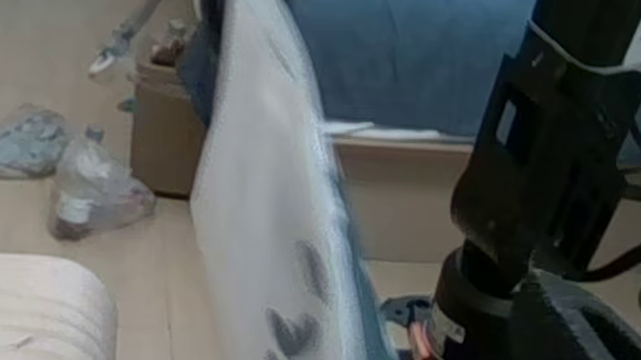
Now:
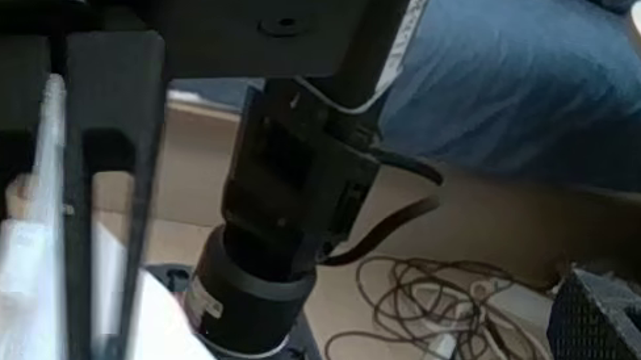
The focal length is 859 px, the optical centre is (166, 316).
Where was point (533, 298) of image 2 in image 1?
out of view
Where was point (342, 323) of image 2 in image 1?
hidden
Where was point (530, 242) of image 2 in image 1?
out of view
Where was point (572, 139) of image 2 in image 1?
out of view
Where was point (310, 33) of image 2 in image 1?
moved
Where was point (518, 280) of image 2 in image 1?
out of view
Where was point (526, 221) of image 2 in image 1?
out of view
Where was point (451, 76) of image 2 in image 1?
out of view
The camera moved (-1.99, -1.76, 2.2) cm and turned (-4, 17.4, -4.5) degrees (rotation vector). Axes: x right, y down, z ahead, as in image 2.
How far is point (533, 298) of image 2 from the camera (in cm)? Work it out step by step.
In image 1: out of view, so can't triangulate
Estimated depth ≈ 191.0 cm
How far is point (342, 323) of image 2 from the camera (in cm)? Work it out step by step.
In image 1: hidden, so can't triangulate
Estimated depth ≈ 171.6 cm
